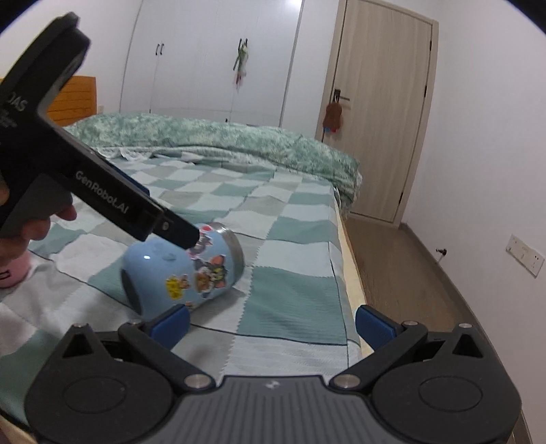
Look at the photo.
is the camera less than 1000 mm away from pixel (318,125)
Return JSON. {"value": false}
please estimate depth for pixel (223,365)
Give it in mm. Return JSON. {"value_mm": 184}
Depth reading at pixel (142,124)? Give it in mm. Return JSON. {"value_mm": 1051}
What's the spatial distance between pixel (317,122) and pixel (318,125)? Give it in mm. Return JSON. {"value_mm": 25}
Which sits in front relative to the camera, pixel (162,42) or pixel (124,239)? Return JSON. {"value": "pixel (124,239)"}
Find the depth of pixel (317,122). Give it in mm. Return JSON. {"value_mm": 1856}
